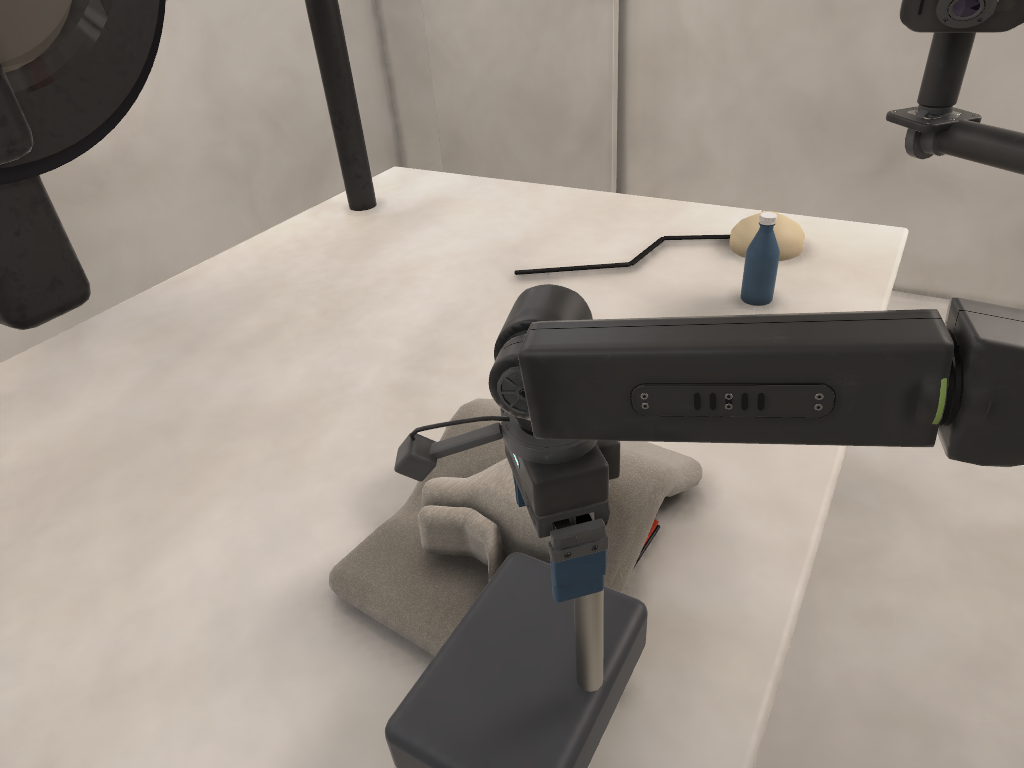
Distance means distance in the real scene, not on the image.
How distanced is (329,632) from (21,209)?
133.1 centimetres

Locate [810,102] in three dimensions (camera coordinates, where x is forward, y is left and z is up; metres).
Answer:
(2.773, -1.195, 1.127)

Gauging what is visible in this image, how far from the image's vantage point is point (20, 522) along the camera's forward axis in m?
1.143

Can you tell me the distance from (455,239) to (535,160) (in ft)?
5.412

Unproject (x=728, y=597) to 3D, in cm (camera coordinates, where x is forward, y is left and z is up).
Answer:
(92.2, -28.8, -28.4)

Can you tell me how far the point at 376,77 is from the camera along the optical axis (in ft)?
12.009

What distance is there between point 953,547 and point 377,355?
159.2cm

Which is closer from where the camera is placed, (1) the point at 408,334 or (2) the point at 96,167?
(1) the point at 408,334

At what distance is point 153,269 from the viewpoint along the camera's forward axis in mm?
2829

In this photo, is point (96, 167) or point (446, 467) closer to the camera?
point (446, 467)

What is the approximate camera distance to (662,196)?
3.300 meters

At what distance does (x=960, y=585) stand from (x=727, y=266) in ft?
3.285

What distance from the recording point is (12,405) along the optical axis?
1436 millimetres

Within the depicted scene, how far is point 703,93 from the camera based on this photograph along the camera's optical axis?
9.711 feet

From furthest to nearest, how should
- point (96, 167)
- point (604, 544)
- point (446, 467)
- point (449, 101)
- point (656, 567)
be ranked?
point (449, 101), point (96, 167), point (446, 467), point (656, 567), point (604, 544)

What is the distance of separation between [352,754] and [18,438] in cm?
100.0

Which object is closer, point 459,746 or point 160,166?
point 459,746

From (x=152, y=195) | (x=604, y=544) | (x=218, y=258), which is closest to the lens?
(x=604, y=544)

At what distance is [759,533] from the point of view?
1008mm

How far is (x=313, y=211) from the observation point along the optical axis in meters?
2.255

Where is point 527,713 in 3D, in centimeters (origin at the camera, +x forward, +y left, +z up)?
(66.5, -1.5, -31.6)

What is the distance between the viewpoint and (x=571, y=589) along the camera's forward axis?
50.8 centimetres

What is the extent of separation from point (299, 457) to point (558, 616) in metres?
0.651
